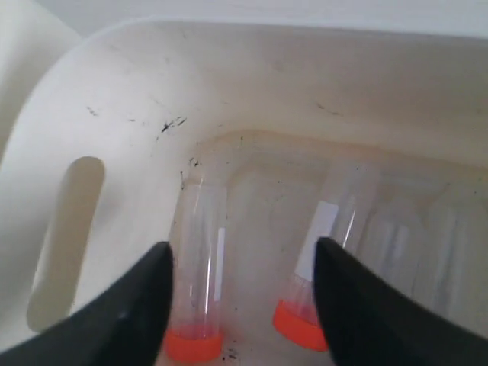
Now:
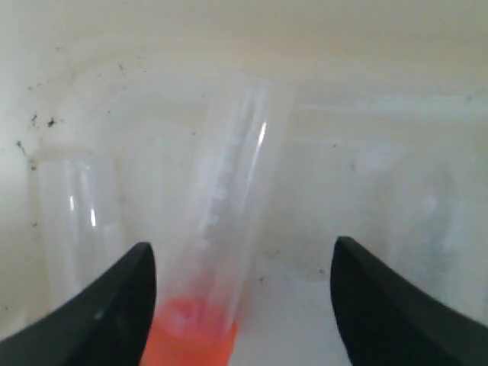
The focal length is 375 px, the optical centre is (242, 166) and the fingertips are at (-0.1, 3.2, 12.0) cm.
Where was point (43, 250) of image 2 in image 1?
[176, 239]
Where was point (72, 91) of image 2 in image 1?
[212, 148]
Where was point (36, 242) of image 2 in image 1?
[174, 233]
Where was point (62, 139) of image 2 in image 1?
[199, 174]
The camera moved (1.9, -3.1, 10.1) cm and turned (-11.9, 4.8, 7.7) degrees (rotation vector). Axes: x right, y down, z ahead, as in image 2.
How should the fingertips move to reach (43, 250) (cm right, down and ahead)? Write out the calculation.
Match in image 1: (176, 239)
Lens distortion: small
With the camera's turn undone = (176, 239) rotated by (11.9, -4.8, -7.7) degrees = (150, 171)
Shift in x = 150 − 43 = 107 px
Pixels from centre = 150 − 242 = -92 px
Depth = (focal length × move right − pixels from centre × move ahead) / shift = (375 × 1.9 − (-92) × 10.1) / 107 = (712.5 − (-929.2)) / 107 = 1641.7 / 107 = 15.3 cm
Right of the camera = (x − centre x) × depth / focal length = (43 − 242) × 15.3 / 375 = -8.1 cm
Down from the camera = (y − centre y) × depth / focal length = (250 − 166) × 15.3 / 375 = 3.4 cm
Offset = (right, down, depth) − fingertips = (-8.1, 3.4, 15.3) − (-0.1, 3.2, 12.0) = (-8.0, 0.2, 3.3) cm
Is that point where the fingertips would close? no
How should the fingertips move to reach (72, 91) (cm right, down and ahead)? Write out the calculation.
Match in image 1: (212, 148)
Lens distortion: small
With the camera's turn undone = (212, 148) rotated by (11.9, -4.8, -7.7) degrees = (171, 74)
Shift in x = 171 − 72 = 99 px
Pixels from centre = 171 − 242 = -71 px
Depth = (focal length × move right − pixels from centre × move ahead) / shift = (375 × 1.9 − (-71) × 10.1) / 99 = (712.5 − (-717.1)) / 99 = 1429.6 / 99 = 14.4 cm
Right of the camera = (x − centre x) × depth / focal length = (72 − 242) × 14.4 / 375 = -6.5 cm
Down from the camera = (y − centre y) × depth / focal length = (91 − 166) × 14.4 / 375 = -2.9 cm
Offset = (right, down, depth) − fingertips = (-6.5, -2.9, 14.4) − (-0.1, 3.2, 12.0) = (-6.4, -6.1, 2.4) cm
Is that point where the fingertips would close? no
